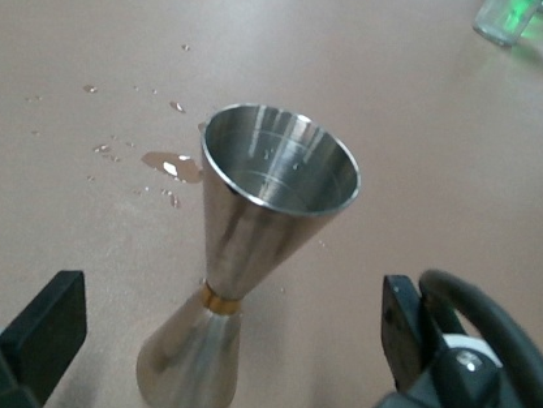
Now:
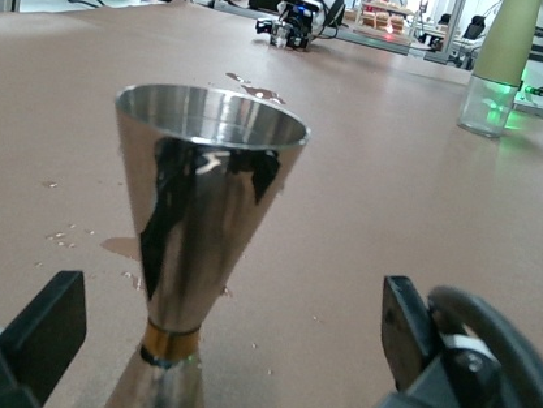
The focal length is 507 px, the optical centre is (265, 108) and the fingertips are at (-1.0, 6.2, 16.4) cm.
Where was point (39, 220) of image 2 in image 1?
[84, 131]
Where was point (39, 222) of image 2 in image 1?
[84, 132]
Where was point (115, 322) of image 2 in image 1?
[159, 240]
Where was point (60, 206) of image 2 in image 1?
[102, 115]
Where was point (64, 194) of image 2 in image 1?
[104, 101]
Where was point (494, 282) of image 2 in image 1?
[477, 220]
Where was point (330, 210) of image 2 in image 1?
[342, 130]
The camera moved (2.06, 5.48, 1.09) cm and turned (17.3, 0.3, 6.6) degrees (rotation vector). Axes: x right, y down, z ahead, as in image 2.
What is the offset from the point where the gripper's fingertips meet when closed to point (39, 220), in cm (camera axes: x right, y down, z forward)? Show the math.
In image 1: (84, 131)
Lens distortion: small
Without the rotation = (84, 131) rotated by (-17.3, -0.3, -6.6) degrees = (82, 315)
Shift in y = 315 - 220 = 95 px
Pixels from centre = 315 - 108 = 207 px
Depth = (focal length · move down - pixels from centre · move ahead) / shift = (507 · 5.48 - 207 · 1.09) / 95 = (2778.36 - 225.63) / 95 = 2552.73 / 95 = 26.9 cm
Right of the camera ≈ -12.1 cm
Down from the camera ≈ 6.0 cm
From the fingertips = (right, down, depth) - fingertips = (-12.1, 6.0, 26.9) - (-1.0, 6.2, 16.4) = (-11.1, -0.2, 10.5) cm
Between the fingers? no
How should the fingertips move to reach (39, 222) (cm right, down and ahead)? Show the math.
In image 1: (84, 132)
Lens distortion: small
Without the rotation = (84, 132) rotated by (-17.3, -0.3, -6.6) degrees = (82, 316)
Shift in y = 316 - 222 = 94 px
Pixels from centre = 316 - 108 = 208 px
Depth = (focal length · move down - pixels from centre · move ahead) / shift = (507 · 5.48 - 208 · 1.09) / 94 = (2778.36 - 226.72) / 94 = 2551.64 / 94 = 27.1 cm
Right of the camera = (x - centre x) · depth / focal length = (39 - 265) · 27.1 / 507 = -12.1 cm
Down from the camera = (y - centre y) · depth / focal length = (222 - 108) · 27.1 / 507 = 6.1 cm
From the fingertips = (right, down, depth) - fingertips = (-12.1, 6.1, 27.1) - (-1.0, 6.2, 16.4) = (-11.1, -0.1, 10.7) cm
Between the fingers? no
